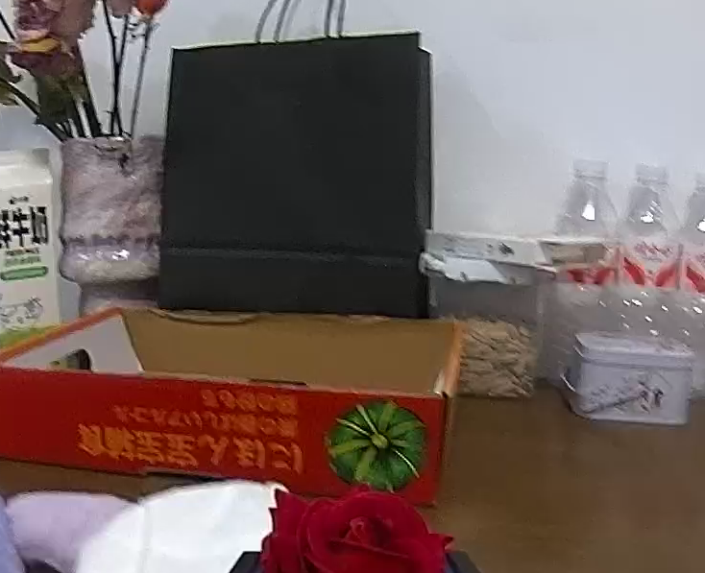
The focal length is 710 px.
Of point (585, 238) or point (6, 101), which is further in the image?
point (6, 101)

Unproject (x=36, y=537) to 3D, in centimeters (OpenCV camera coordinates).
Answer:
(-12.8, 9.6, 25.4)

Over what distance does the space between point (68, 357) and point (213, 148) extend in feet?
0.770

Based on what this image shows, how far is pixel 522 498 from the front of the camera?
1.378ft

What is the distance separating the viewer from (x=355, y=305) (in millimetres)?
634

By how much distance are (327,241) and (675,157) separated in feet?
1.179

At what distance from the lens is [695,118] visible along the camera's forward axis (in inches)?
25.68

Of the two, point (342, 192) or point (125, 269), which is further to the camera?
point (125, 269)

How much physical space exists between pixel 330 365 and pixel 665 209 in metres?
0.362

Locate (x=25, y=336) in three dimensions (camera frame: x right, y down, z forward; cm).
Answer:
(-33.2, 4.2, 67.4)

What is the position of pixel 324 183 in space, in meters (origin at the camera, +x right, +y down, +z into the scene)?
(-0.025, -0.091, 0.630)

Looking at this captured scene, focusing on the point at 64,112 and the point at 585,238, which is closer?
the point at 585,238

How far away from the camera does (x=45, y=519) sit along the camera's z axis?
261 millimetres

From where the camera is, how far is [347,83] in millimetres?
613

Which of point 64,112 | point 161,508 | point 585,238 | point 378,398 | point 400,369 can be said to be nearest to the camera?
point 161,508

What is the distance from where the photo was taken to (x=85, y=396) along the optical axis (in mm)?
434

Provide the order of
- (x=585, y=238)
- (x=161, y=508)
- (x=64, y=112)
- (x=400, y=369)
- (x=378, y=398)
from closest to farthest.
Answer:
(x=161, y=508)
(x=378, y=398)
(x=585, y=238)
(x=400, y=369)
(x=64, y=112)

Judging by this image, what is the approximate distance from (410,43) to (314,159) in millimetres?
134

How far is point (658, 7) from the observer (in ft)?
2.117

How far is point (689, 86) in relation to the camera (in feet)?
2.132

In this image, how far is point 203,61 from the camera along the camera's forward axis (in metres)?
0.653

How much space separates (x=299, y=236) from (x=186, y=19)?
12.40 inches

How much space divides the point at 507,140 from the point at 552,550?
454mm
